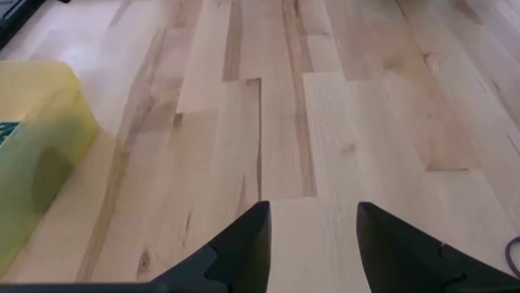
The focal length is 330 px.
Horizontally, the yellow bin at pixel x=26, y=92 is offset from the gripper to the left.
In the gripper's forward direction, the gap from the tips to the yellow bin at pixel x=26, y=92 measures 21.2 cm.
